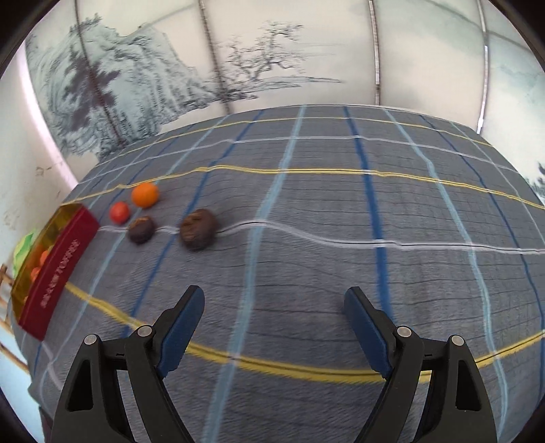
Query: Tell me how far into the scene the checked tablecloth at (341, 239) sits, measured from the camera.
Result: Somewhere near 174 millimetres.
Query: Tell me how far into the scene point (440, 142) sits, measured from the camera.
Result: Somewhere near 277 millimetres.
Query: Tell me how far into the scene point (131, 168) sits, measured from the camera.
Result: Somewhere near 398 millimetres.
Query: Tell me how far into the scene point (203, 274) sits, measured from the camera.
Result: Somewhere near 171 millimetres.
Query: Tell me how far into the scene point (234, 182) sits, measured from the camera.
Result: Somewhere near 256 millimetres.
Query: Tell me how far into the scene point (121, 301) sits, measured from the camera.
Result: Somewhere near 161 millimetres.
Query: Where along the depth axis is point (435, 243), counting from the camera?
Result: Roughly 150 millimetres from the viewpoint.
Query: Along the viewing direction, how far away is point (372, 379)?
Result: Close to 95 millimetres.
